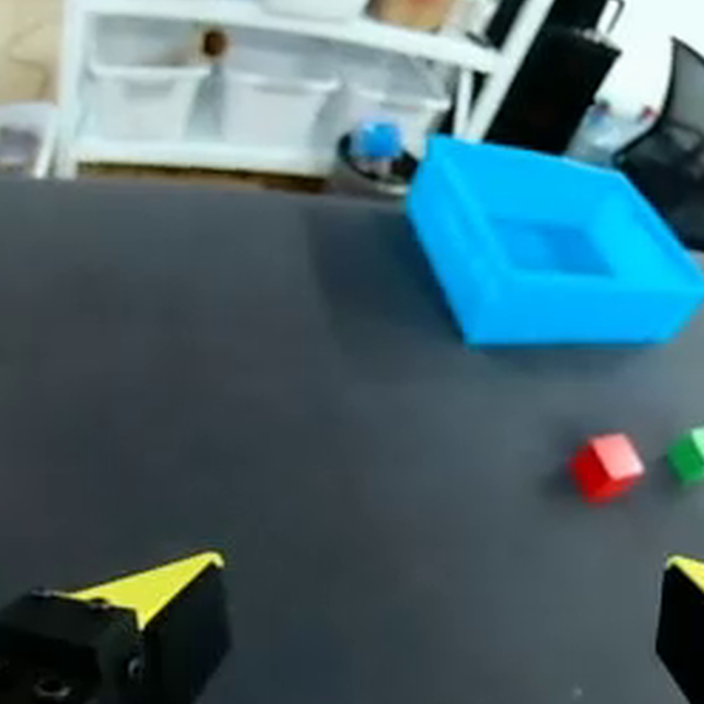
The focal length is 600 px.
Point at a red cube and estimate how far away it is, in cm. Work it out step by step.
Location: (603, 466)
Opposite edges: (576, 483), (635, 448)
Size in pixels = sqrt((635 - 576)^2 + (483 - 448)^2) = 69 px
Physical size: about 4.4 cm
Depth = focal length * physical size / size in pixels = 600 * 4.4 / 69 = 38.3 cm
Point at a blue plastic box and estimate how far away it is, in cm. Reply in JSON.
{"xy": [546, 248], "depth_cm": 55.3}
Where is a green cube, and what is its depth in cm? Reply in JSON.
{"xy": [696, 458], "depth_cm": 40.6}
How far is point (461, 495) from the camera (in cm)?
33.3
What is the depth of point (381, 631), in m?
0.258
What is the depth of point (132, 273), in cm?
33.6
